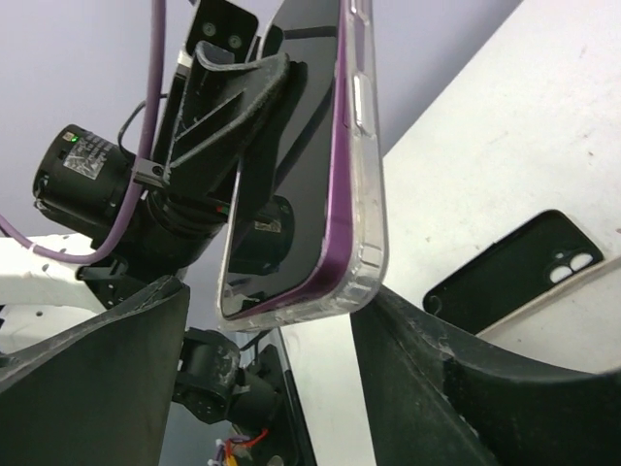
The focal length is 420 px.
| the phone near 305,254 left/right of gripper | right |
